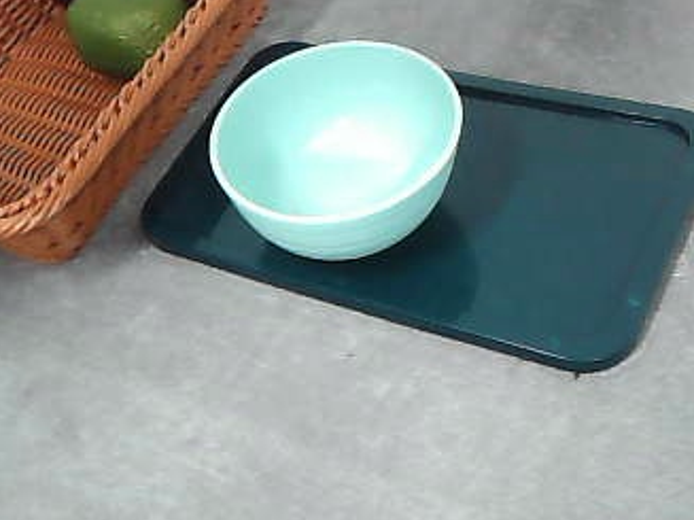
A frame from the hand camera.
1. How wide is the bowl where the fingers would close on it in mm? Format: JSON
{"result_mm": 119}
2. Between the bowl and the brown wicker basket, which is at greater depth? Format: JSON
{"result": "brown wicker basket"}
